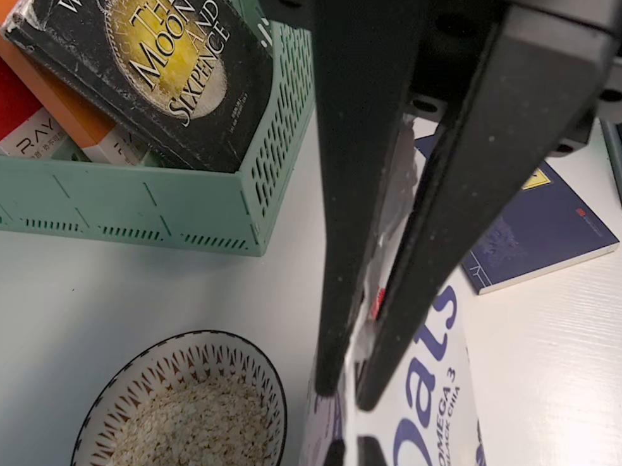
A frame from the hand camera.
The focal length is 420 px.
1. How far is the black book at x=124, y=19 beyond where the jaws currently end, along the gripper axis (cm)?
For the fingertips to be even with the black book at x=124, y=19, the arm must advance 24.7 centimetres.
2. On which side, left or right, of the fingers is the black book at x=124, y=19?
To center on the black book at x=124, y=19, the arm must translate left.
